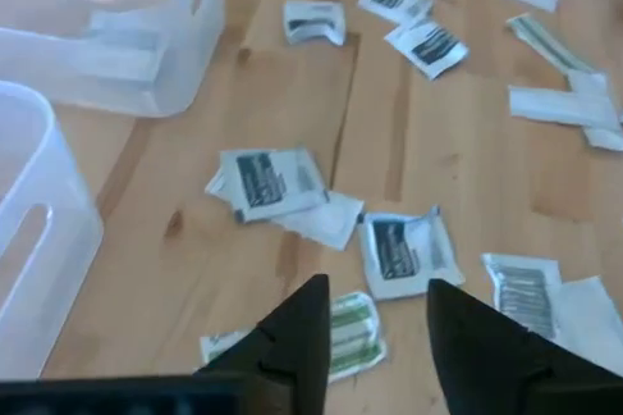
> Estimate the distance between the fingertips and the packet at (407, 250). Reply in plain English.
Measured from the fingertips, the packet at (407, 250) is 14 cm away.
